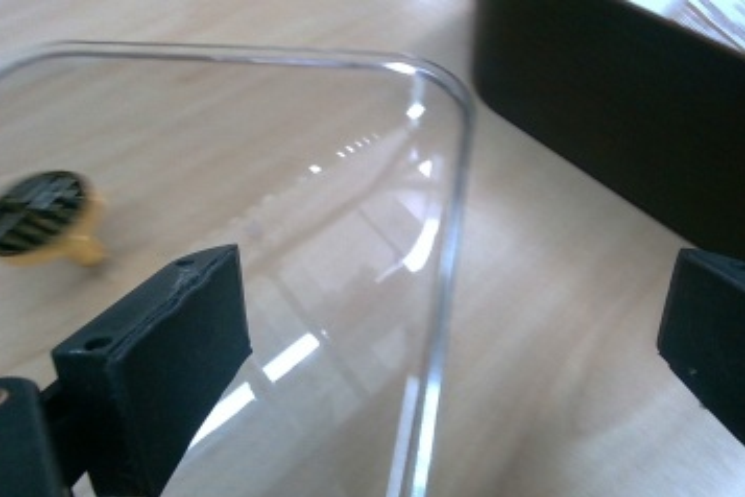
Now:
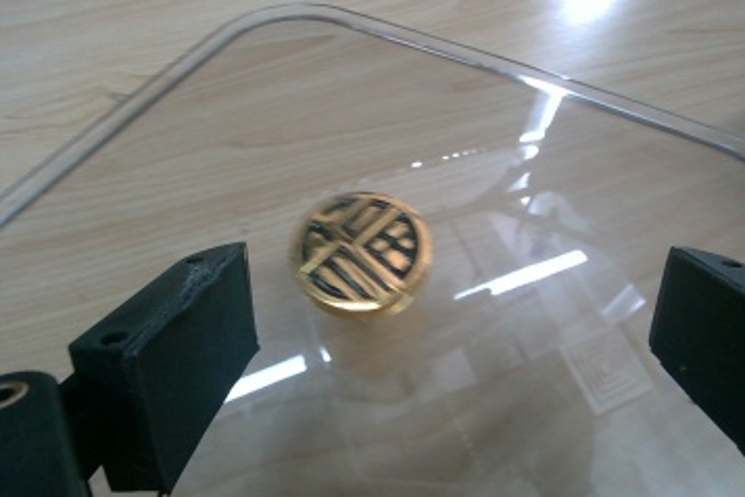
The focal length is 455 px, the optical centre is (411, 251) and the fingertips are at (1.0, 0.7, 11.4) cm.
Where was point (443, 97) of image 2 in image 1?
[172, 90]
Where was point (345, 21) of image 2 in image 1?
[83, 51]
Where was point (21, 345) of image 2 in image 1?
out of view
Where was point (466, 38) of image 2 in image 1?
[196, 37]
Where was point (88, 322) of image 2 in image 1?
out of view
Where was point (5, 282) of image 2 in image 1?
out of view
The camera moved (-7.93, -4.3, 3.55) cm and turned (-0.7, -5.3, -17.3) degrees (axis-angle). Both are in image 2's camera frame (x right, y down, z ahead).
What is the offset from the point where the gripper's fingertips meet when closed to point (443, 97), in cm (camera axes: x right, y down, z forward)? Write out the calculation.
Match in image 1: (172, 90)
Lens distortion: small
Corrected for the turn = (172, 90) rotated by (0.7, 5.3, 17.3) degrees = (278, 34)
Shift in x = 278 - 443 = -165 px
Pixels from centre = 278 - 411 = -133 px
Depth = (focal length * move right - pixels from centre * move ahead) / shift = (455 * (-7.93) - (-133) * 3.55) / (-165) = (-3608.15 - (-472.15)) / (-165) = -3136 / (-165) = 19.0 cm
Right of the camera = (x - centre x) * depth / focal length = (443 - 411) * 19.0 / 455 = 1.3 cm
Down from the camera = (y - centre y) * depth / focal length = (97 - 251) * 19.0 / 455 = -6.4 cm
From the fingertips = (right, down, depth) - fingertips = (1.3, -6.4, 19.0) - (1.0, 0.7, 11.4) = (0.3, -7.1, 7.6) cm
Would the fingertips close on that exact spot? no
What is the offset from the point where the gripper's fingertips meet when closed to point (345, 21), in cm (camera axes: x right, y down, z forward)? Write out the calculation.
Match in image 1: (83, 51)
Lens distortion: small
Corrected for the turn = (83, 51) rotated by (0.7, 5.3, 17.3) degrees = (210, -23)
Shift in x = 210 - 345 = -135 px
Pixels from centre = 210 - 411 = -201 px
Depth = (focal length * move right - pixels from centre * move ahead) / shift = (455 * (-7.93) - (-201) * 3.55) / (-135) = (-3608.15 - (-713.55)) / (-135) = -2894.6 / (-135) = 21.4 cm
Right of the camera = (x - centre x) * depth / focal length = (345 - 411) * 21.4 / 455 = -3.1 cm
Down from the camera = (y - centre y) * depth / focal length = (21 - 251) * 21.4 / 455 = -10.8 cm
From the fingertips = (right, down, depth) - fingertips = (-3.1, -10.8, 21.4) - (1.0, 0.7, 11.4) = (-4.1, -11.5, 10.0) cm
Would the fingertips close on that exact spot? no
